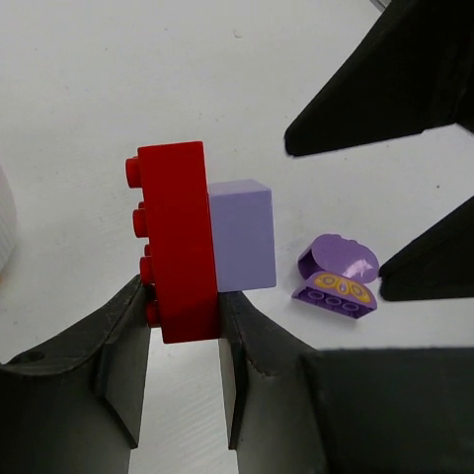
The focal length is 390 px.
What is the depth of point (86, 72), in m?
0.423
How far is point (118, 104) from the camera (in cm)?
41.0
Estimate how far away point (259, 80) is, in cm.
46.9
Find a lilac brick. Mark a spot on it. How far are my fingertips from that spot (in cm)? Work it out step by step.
Where the fingertips would meet: pixel (183, 284), depth ≈ 14.9 cm
Lilac brick: pixel (240, 204), depth ≈ 11.8 cm
Forward = object depth - fingertip depth = 11.8 - 14.9 = -3.1 cm
Right of the fingertips ≈ 1.9 cm
Down from the fingertips ≈ -2.8 cm
Distance = √(forward² + right² + down²) = √((-3.1)² + 1.9² + (-2.8)²) = 4.6 cm
